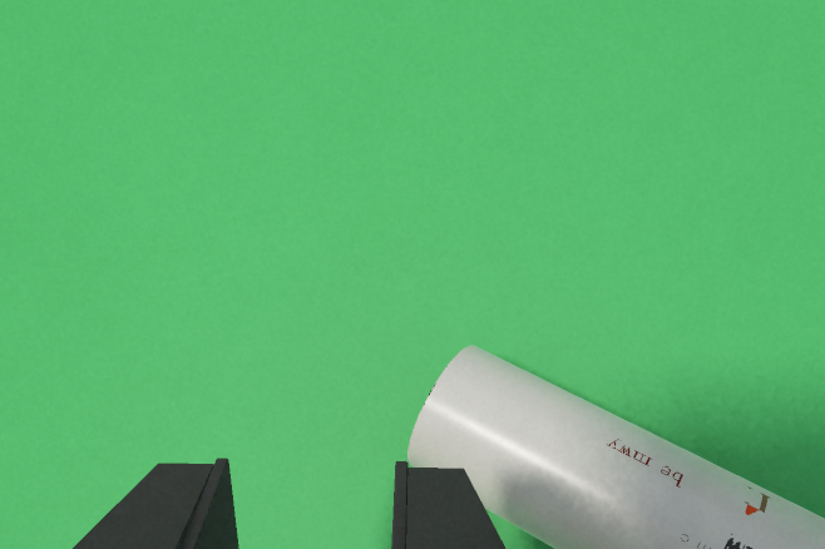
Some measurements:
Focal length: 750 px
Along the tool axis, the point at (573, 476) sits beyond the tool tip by 2 cm.
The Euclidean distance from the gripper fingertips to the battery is 4 cm.
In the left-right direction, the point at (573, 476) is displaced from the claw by 3 cm right.
